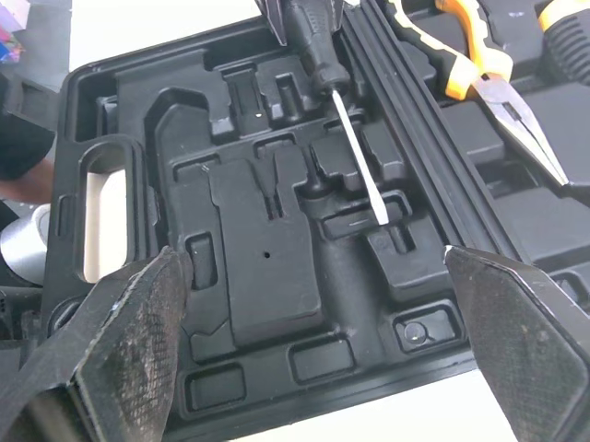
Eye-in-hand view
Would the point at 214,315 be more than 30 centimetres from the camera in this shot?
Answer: nope
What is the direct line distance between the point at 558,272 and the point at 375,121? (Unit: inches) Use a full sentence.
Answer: A straight line from the point at 558,272 to the point at 375,121 would be 4.4 inches long.
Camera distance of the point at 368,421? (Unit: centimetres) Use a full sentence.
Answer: The point at 368,421 has a depth from the camera of 14.2 centimetres.
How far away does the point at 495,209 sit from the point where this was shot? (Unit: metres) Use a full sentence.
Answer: Relative to the camera, the point at 495,209 sits at a depth of 0.153 metres.
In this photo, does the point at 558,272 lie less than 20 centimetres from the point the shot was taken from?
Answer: yep
